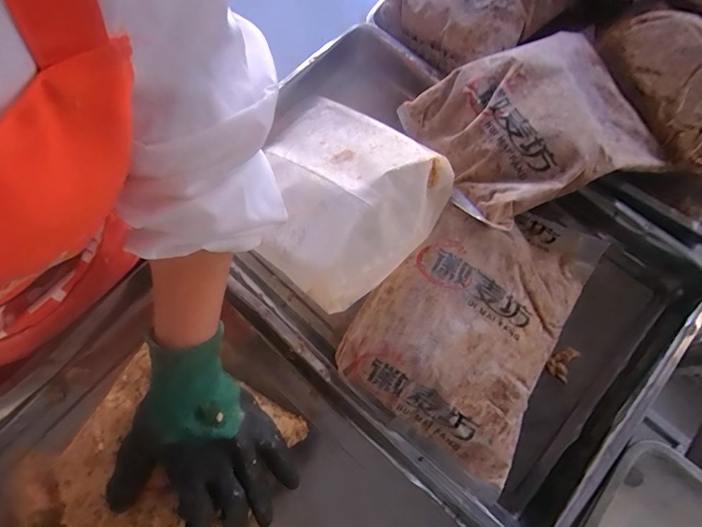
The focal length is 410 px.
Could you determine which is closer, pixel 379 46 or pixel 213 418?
pixel 213 418

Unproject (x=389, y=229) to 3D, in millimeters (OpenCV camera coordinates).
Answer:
(38, -33, 398)

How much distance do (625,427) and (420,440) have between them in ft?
0.71

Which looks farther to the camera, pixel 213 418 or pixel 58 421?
pixel 58 421

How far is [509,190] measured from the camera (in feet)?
1.39

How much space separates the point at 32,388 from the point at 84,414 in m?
0.06

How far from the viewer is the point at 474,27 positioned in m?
0.56

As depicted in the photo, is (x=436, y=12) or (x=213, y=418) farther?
(x=436, y=12)

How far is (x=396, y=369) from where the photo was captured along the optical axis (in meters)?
0.41

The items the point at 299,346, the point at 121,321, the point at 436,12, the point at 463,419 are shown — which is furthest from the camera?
the point at 436,12

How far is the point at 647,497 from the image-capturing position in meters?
0.49

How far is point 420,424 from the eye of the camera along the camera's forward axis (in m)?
0.42

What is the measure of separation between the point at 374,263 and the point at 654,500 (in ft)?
1.46

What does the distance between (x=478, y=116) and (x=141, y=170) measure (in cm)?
35.3

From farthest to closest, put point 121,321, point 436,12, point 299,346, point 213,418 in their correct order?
point 436,12 → point 121,321 → point 299,346 → point 213,418

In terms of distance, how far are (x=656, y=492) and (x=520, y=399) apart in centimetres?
23.8

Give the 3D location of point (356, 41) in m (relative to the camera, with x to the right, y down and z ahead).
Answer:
(0.009, -0.335, 0.617)

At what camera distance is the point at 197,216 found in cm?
29.5

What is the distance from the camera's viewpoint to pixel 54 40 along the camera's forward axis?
159mm

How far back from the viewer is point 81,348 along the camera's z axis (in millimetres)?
473

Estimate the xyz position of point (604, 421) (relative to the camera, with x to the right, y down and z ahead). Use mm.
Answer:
(279, 173, 450)

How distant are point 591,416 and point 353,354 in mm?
285

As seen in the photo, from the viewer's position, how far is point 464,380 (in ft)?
1.32
